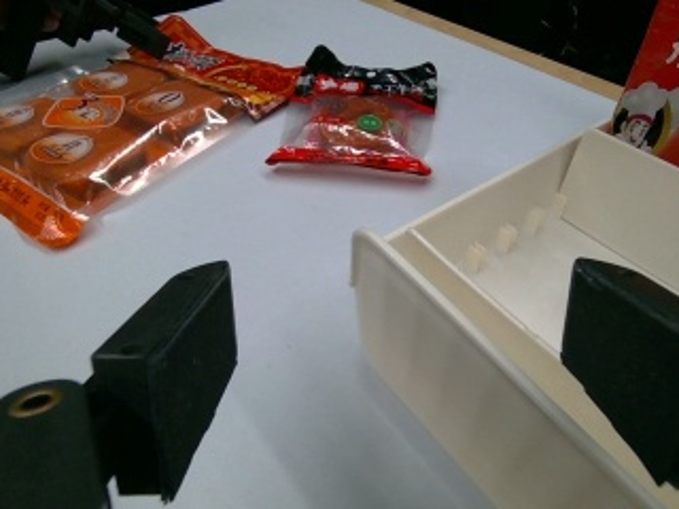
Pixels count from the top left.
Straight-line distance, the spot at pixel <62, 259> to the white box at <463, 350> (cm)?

approximately 24.0 centimeters

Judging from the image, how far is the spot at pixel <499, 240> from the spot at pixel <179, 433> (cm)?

approximately 21.2 centimeters

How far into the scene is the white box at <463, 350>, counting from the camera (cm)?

approximately 12.3 centimeters

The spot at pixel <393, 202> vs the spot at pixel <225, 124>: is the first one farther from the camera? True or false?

false

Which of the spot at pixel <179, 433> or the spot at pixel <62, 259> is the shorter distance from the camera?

the spot at pixel <179, 433>

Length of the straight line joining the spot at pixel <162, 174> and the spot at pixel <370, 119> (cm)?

approximately 14.9 centimeters

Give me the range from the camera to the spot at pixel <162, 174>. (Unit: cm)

approximately 32.3 centimeters

